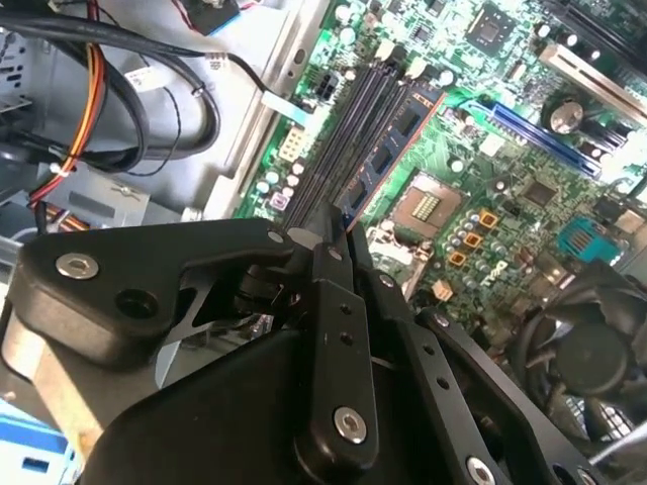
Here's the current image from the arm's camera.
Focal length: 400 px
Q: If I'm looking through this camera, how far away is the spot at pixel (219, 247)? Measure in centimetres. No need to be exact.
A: 9
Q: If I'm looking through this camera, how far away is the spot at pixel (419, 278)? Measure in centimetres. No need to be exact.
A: 32
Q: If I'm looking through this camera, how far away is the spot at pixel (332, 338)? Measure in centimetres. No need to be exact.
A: 8
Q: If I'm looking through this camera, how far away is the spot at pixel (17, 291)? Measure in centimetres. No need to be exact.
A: 6
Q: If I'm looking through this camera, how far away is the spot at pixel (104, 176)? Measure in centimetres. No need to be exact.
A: 23
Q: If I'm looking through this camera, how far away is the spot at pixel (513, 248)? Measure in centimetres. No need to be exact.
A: 31
